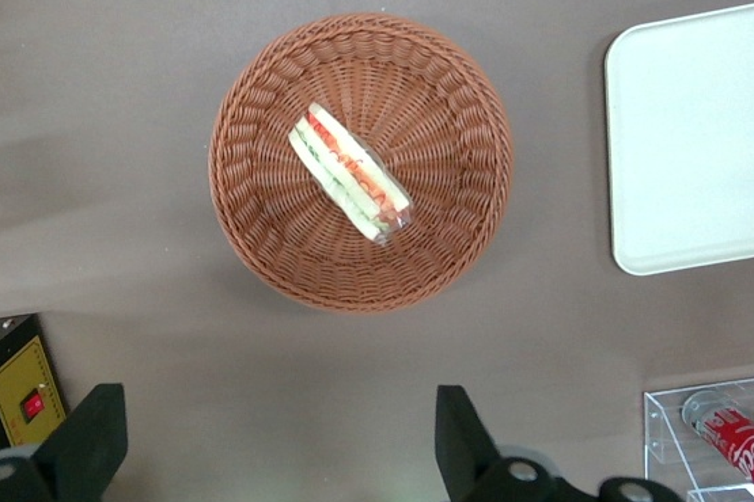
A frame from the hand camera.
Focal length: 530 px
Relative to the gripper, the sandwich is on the right.
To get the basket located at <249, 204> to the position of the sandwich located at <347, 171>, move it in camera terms 9.9 cm to the right, 2.6 cm up and 7.6 cm back.
